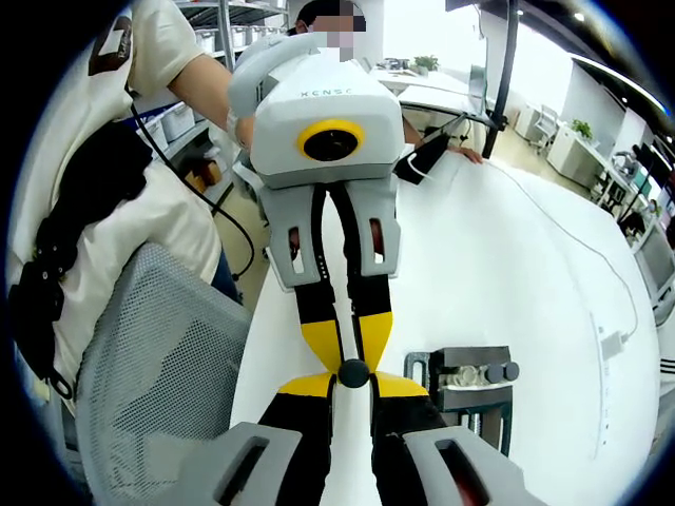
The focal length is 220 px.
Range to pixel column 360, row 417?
about 18.9 cm
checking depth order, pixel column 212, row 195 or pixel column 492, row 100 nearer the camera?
pixel column 492, row 100
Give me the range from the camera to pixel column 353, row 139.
about 8.1 cm
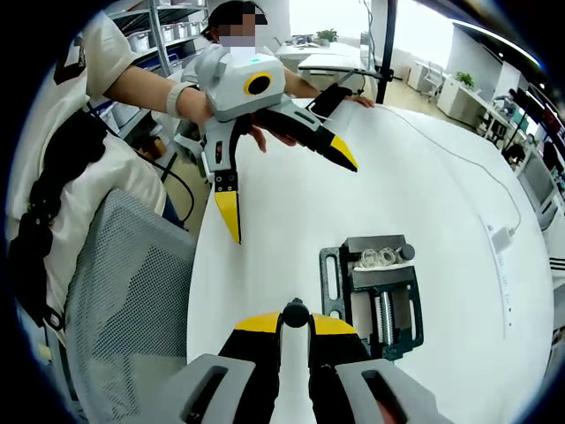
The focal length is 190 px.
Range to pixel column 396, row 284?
about 17.9 cm
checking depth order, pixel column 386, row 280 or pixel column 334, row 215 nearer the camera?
pixel column 386, row 280
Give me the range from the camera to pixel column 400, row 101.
about 210.4 cm
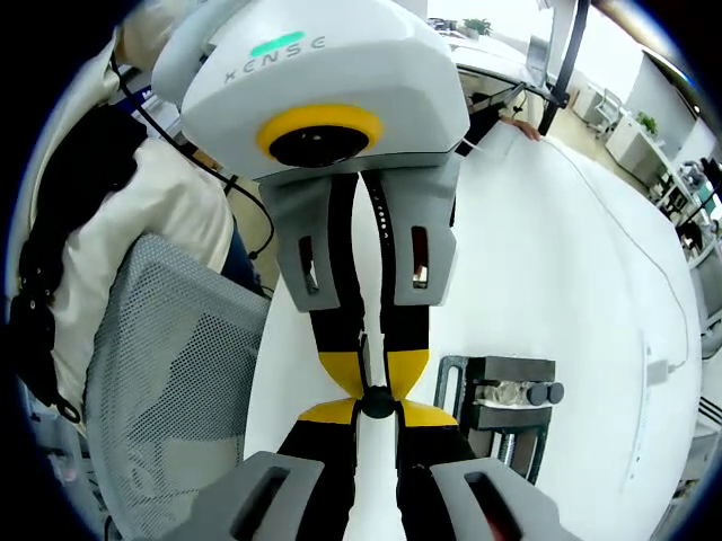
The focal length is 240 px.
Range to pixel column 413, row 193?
about 8.7 cm
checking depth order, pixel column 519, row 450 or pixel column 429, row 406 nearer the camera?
pixel column 429, row 406
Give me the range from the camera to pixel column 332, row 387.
about 21.0 cm
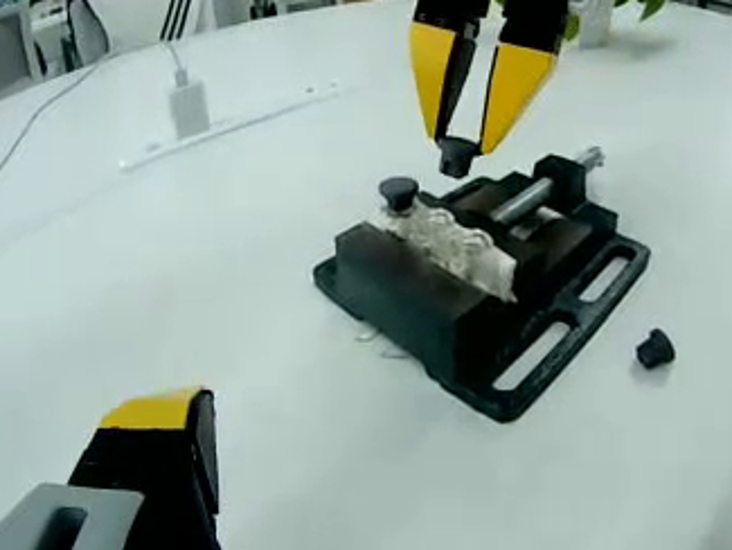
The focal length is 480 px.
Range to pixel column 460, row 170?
about 18.6 cm
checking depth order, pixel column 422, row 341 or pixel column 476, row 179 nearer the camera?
pixel column 422, row 341
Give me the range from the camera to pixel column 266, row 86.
about 56.7 cm
